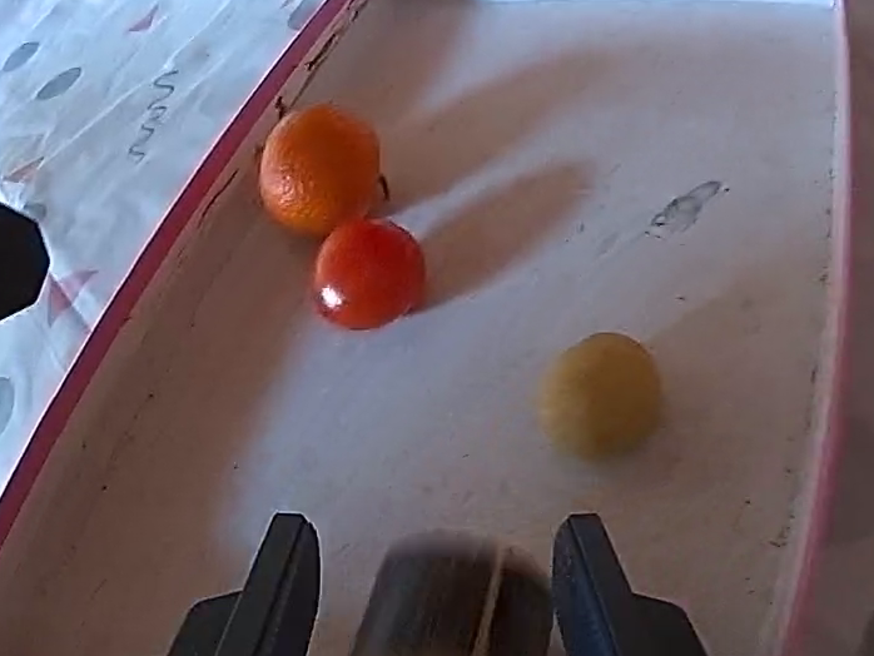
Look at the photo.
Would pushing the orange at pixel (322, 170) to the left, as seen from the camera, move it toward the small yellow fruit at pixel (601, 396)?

no

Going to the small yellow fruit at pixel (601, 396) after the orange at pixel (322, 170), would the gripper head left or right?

right

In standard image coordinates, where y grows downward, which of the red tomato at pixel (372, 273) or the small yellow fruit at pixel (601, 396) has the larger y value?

the small yellow fruit

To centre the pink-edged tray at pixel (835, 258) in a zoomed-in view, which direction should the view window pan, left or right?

right

